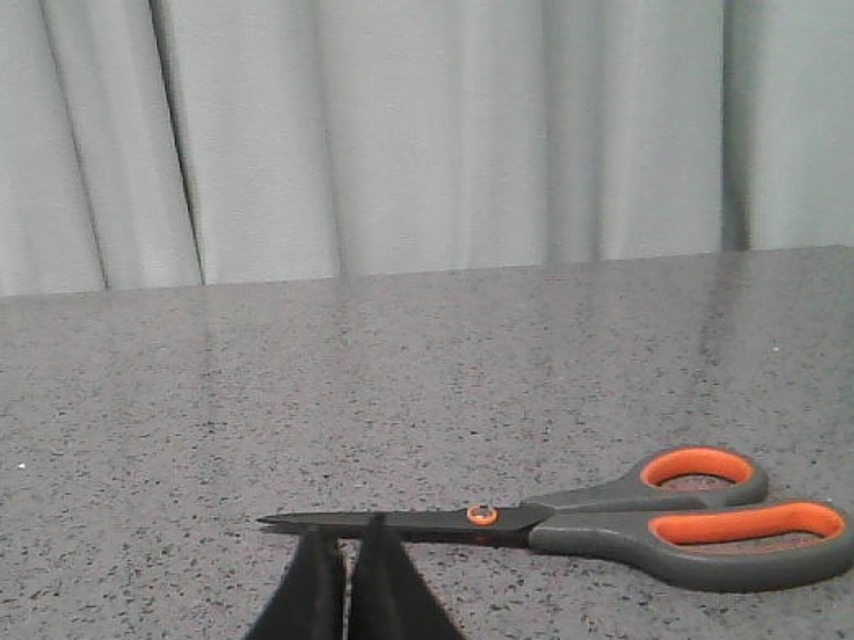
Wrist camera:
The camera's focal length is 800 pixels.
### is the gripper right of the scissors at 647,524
nope

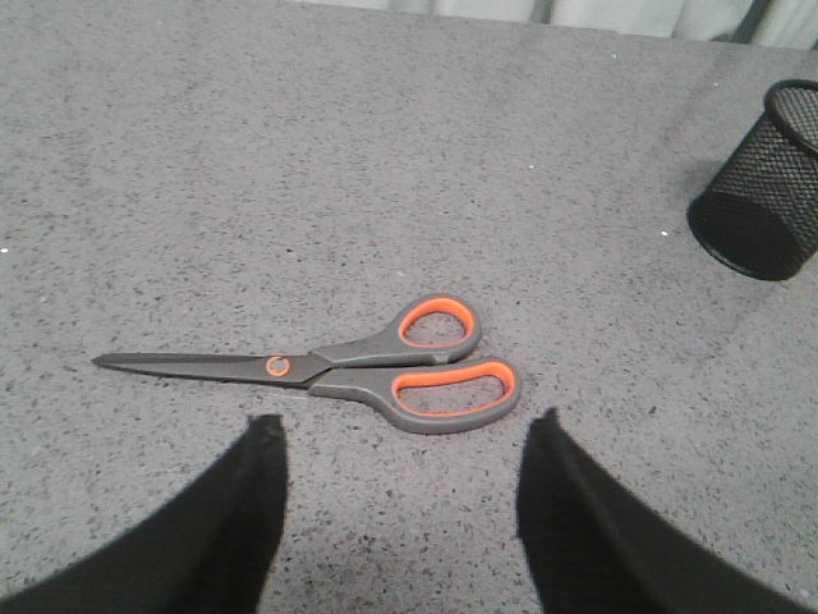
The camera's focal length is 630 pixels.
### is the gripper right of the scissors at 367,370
yep

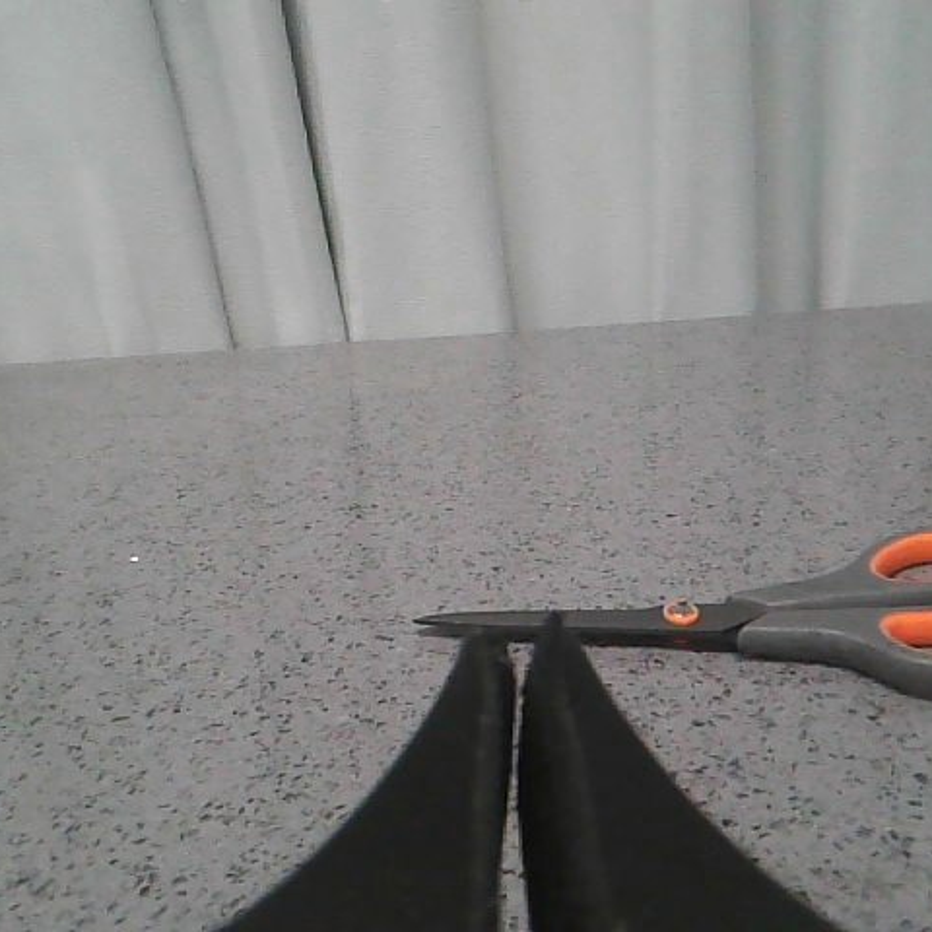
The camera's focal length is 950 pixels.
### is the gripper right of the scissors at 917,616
nope

